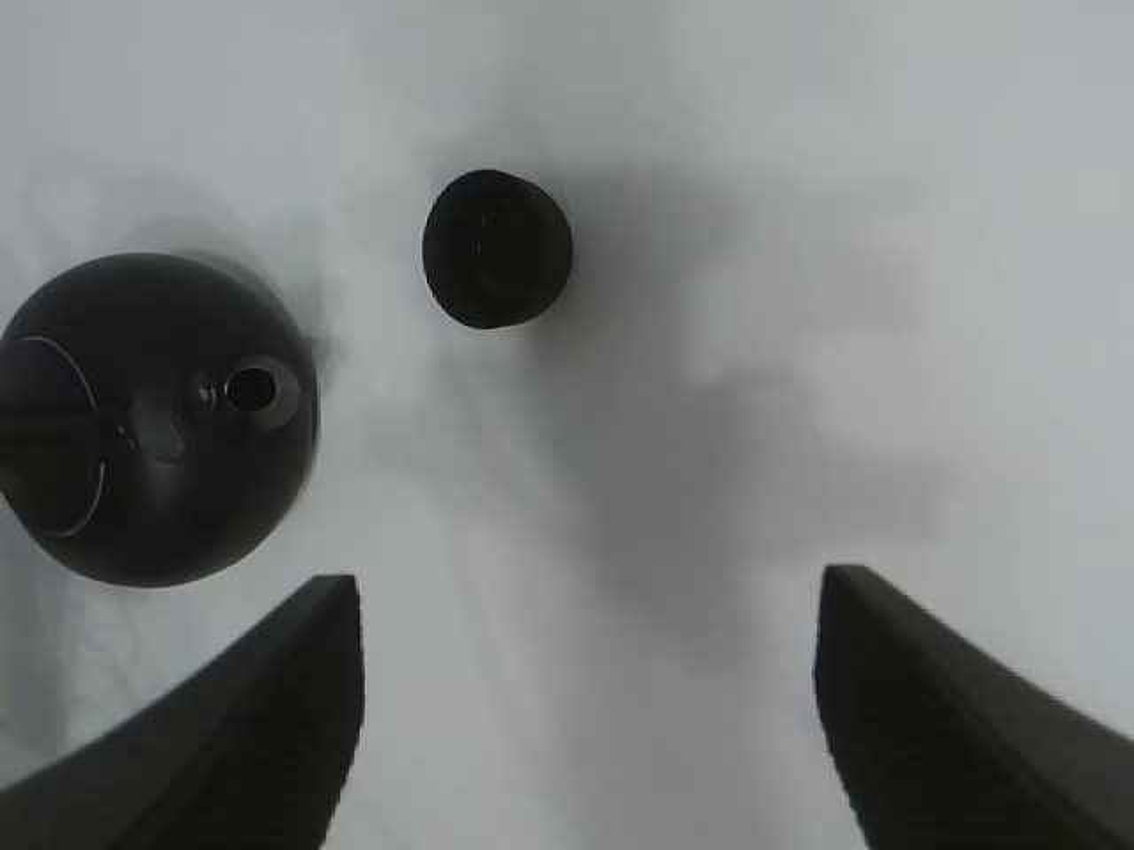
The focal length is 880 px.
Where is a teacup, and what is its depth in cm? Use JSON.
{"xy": [498, 248], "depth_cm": 29.5}
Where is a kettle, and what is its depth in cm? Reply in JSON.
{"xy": [162, 417], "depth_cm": 29.3}
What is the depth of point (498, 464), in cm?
32.4
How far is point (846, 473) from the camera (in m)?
0.26
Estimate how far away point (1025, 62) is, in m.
0.23
